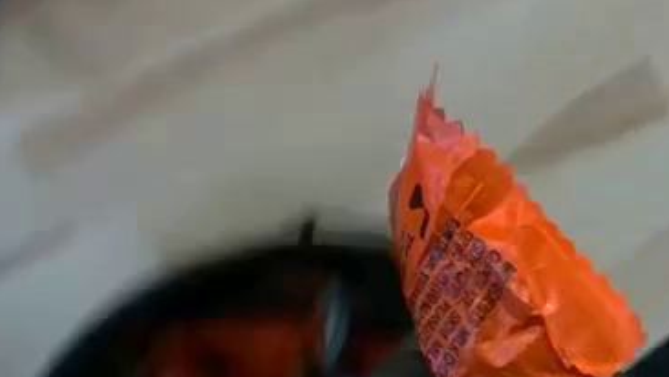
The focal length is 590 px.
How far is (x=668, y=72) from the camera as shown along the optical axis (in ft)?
0.943

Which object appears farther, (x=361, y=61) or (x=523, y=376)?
(x=361, y=61)

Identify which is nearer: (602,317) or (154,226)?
(602,317)

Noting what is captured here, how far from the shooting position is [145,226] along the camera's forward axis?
251mm

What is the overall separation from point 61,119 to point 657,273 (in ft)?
0.922

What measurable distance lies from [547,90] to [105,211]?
0.201 m

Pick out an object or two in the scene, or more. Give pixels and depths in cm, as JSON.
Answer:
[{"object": "orange-wrapped candy bar", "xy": [498, 304], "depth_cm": 6.8}]

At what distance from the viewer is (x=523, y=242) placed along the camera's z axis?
0.231 ft

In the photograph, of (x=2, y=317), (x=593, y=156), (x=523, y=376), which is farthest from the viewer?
(x=593, y=156)

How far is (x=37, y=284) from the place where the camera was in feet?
0.805

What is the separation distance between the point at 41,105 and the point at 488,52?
186 millimetres

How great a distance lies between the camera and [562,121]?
27.9 cm

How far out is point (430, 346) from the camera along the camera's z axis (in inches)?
2.92

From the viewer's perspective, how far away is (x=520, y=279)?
6.8 cm

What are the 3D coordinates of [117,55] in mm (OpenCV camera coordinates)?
(-82, -51, 253)

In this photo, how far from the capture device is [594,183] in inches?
11.02

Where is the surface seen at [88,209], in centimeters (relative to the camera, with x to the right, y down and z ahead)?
(-9.4, 0.9, 24.9)
